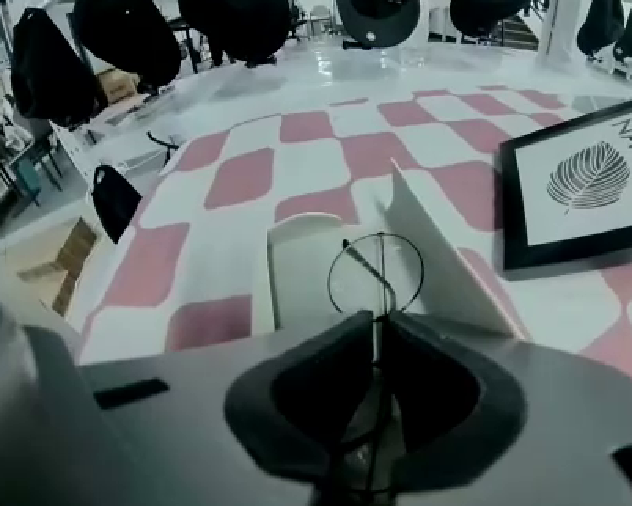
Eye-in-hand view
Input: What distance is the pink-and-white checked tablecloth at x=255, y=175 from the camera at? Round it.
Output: 23cm.
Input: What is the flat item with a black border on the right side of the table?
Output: It is a framed picture of a leaf.
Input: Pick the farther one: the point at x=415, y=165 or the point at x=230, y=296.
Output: The point at x=415, y=165.
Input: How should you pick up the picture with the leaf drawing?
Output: Grip it by its frame edge.
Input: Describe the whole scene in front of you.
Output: Your dark gripper is over a table covered with a wavy pink and white checked cloth, with a thin wire-like ring and an open white container or folded card just ahead. A framed leaf print lies on the right. Behind the table is a bright room with a pale floor, several dark rounded shapes along the top of the view and brown boxes on the left.
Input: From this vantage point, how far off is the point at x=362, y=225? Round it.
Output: 17cm.
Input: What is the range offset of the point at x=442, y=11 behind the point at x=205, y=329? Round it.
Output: 158cm.
